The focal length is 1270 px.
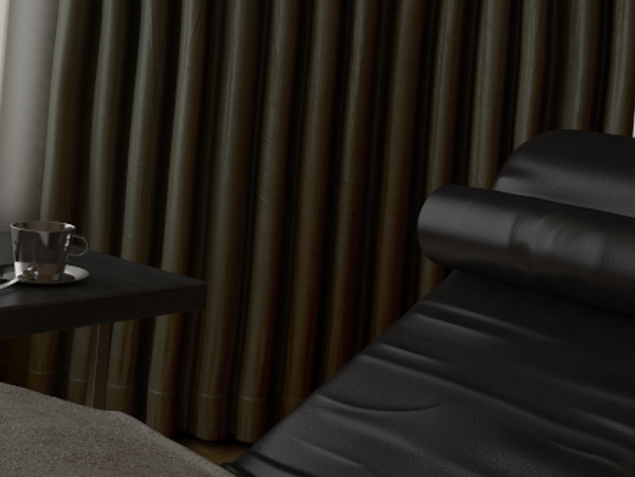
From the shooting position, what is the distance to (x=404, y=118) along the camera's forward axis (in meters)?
2.85

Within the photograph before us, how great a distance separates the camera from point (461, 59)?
284 cm

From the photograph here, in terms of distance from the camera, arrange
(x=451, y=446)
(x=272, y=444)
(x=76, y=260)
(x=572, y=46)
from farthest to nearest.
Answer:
1. (x=572, y=46)
2. (x=76, y=260)
3. (x=272, y=444)
4. (x=451, y=446)

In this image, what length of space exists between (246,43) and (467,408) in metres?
1.25

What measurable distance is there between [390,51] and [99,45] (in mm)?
660

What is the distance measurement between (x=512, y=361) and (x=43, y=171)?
4.98ft

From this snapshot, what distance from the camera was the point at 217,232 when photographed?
2.85 meters

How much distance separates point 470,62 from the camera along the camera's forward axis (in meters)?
2.89

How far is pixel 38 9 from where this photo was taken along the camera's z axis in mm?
2917

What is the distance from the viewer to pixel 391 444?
70.1 inches

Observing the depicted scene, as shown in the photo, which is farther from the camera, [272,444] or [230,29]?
[230,29]

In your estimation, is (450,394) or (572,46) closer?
(450,394)

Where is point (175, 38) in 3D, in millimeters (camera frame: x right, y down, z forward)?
(-324, -455, 2876)

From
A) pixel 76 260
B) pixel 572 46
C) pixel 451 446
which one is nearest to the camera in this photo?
pixel 451 446

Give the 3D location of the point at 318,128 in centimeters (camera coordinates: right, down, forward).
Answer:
(0, -24, 283)

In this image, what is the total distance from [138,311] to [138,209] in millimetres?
910

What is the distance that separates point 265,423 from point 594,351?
1.26 meters

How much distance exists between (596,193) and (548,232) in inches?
6.9

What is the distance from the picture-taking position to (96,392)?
2.30m

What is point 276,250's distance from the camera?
286 cm

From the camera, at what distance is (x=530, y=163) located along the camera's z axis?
208cm

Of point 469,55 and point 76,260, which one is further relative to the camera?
point 469,55

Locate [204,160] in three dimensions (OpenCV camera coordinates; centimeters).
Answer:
(-26, -18, 290)
